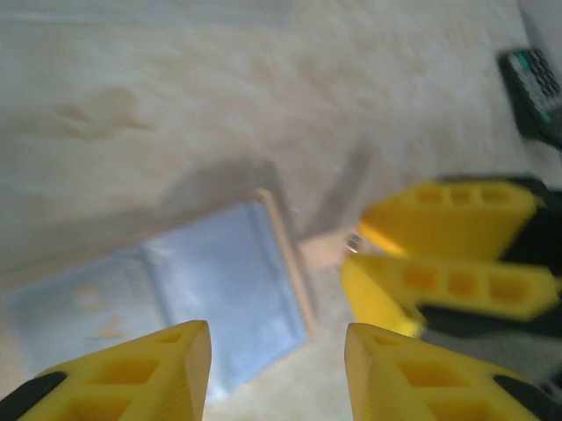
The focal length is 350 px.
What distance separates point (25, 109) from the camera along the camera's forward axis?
0.163 m

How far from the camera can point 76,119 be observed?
0.174m

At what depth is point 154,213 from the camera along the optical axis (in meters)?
0.188

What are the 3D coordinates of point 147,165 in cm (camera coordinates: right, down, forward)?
(-7.0, -2.7, 19.0)

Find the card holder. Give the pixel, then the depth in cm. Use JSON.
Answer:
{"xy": [220, 290], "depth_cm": 19.7}

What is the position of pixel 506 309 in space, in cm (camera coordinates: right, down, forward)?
(6.3, 2.6, 9.3)

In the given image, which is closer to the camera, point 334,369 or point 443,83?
point 334,369

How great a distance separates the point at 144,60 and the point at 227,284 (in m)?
0.137

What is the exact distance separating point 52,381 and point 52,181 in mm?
132

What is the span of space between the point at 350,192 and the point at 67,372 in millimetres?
231

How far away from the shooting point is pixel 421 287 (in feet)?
0.363

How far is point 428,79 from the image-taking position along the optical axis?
1.134ft

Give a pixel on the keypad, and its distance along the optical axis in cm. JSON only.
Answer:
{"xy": [531, 83], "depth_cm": 43.2}

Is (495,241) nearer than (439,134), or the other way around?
(495,241)

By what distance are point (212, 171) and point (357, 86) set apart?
15.7cm

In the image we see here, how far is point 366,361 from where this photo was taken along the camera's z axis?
75 millimetres

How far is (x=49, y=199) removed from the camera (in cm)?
16.3

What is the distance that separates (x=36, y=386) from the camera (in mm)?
59

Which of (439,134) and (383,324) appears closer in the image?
(383,324)
